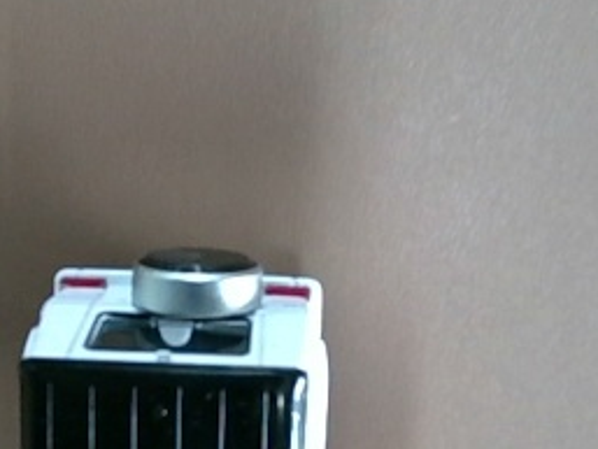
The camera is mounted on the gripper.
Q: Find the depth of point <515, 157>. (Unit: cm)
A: 16.8
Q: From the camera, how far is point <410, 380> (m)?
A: 0.174
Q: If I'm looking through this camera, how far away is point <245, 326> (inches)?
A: 5.3
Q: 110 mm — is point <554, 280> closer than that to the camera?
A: No
